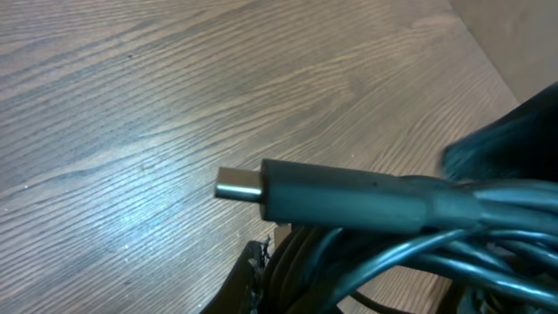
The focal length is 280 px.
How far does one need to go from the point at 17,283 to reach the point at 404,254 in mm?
259

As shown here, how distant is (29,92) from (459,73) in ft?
2.411

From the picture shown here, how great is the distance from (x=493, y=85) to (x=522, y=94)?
0.367 feet

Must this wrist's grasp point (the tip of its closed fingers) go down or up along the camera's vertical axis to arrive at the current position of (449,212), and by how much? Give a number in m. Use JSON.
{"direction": "up", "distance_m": 0.021}

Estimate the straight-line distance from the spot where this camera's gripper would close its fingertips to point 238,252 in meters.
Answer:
0.192

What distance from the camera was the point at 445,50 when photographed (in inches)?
25.02

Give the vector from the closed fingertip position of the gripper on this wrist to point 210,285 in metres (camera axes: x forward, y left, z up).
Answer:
(0.157, 0.061, -0.081)

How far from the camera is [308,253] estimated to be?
7.1 centimetres

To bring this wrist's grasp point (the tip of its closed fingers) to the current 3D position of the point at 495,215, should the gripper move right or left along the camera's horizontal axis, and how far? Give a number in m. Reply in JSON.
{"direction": "right", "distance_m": 0.052}

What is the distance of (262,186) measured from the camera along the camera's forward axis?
61 mm

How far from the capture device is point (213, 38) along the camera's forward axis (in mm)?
346

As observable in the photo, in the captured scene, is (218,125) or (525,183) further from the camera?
(218,125)

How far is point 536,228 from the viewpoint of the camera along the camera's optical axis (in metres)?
0.067

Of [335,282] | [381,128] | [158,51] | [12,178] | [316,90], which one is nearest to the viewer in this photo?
[335,282]

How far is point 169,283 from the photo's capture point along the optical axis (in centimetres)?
23.9

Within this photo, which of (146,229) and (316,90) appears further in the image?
(316,90)

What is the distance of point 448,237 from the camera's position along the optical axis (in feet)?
0.213

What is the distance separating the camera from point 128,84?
0.917 ft

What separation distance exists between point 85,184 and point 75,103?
7.6cm

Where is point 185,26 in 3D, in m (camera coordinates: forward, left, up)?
(0.333, 0.112, 0.155)

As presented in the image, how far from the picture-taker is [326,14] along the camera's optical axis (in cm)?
47.2

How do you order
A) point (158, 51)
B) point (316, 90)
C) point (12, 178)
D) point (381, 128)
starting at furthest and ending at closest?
point (381, 128) → point (316, 90) → point (158, 51) → point (12, 178)

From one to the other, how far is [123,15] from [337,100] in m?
0.284

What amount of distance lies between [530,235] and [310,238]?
0.053 m

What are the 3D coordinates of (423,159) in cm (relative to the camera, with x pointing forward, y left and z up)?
(45.9, -23.3, -0.3)

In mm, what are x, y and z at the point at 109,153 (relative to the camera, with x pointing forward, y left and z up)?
(251, 152, 3)

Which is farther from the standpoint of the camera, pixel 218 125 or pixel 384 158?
pixel 384 158
